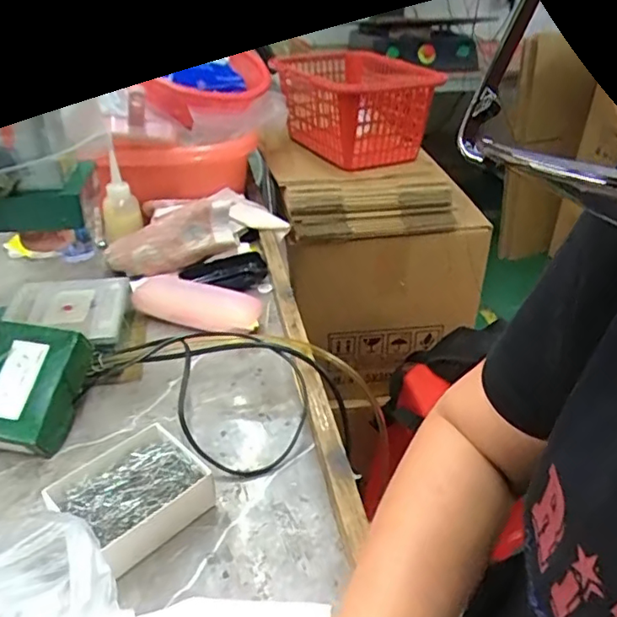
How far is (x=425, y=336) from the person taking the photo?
0.964m

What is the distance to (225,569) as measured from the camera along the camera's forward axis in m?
0.413

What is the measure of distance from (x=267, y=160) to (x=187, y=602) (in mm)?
658

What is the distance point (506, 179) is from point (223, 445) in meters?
1.695

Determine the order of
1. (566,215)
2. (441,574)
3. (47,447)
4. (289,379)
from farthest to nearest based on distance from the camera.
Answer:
(566,215)
(289,379)
(47,447)
(441,574)

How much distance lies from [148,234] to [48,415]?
312mm

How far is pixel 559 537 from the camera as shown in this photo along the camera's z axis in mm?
263

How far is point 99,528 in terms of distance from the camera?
0.396 metres

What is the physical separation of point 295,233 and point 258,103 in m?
0.225

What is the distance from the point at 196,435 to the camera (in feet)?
1.730

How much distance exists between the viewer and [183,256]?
2.359 feet

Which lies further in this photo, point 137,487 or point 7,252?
point 7,252

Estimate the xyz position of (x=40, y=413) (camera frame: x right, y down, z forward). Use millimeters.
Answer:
(-222, 87, 471)

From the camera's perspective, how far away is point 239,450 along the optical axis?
506mm

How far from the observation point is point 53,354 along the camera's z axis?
496mm

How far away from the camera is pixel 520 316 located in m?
0.359

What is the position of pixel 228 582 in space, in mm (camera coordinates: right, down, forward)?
(-57, 195, 405)

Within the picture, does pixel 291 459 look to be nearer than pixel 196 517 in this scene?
No

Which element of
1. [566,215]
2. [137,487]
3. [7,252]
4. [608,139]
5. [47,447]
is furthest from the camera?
[566,215]

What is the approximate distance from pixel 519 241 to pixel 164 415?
173.2 centimetres

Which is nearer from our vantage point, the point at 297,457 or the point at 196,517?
the point at 196,517

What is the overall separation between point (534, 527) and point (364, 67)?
97.1 cm

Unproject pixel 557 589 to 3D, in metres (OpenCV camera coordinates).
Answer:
(0.112, 0.127, 0.257)
